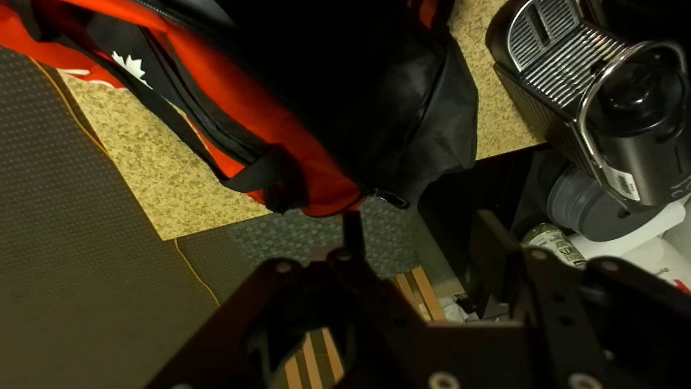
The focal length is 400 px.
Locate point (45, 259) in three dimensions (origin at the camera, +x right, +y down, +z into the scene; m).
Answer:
(-1.197, 0.252, 1.567)

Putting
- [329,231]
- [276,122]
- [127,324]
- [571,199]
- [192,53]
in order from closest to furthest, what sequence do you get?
1. [192,53]
2. [276,122]
3. [571,199]
4. [329,231]
5. [127,324]

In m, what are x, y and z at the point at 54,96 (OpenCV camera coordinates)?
(-0.898, -0.303, 1.213)

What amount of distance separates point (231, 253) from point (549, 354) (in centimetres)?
185.2

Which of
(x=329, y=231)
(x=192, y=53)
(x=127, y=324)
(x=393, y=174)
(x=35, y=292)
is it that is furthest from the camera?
(x=127, y=324)

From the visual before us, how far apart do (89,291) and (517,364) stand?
2058 mm

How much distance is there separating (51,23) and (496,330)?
12.66 inches

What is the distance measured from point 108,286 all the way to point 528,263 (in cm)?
200.4

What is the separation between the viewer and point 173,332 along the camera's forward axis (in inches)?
81.32

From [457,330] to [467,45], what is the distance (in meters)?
0.505

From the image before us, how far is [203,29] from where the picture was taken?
0.814ft

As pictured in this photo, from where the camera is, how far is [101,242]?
1588 millimetres

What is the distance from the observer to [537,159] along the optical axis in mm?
784

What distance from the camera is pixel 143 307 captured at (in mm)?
1891

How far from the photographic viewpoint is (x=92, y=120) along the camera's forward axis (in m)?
0.454

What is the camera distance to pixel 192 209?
1.857 ft

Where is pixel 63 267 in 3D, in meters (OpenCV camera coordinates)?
(-1.157, 0.293, 1.614)

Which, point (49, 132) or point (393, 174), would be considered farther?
point (49, 132)

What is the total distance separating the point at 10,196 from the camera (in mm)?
1369

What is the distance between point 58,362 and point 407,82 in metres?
2.386

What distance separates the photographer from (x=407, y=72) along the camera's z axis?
0.397 metres

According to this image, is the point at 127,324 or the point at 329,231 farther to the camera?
the point at 127,324

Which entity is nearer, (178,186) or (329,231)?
(178,186)
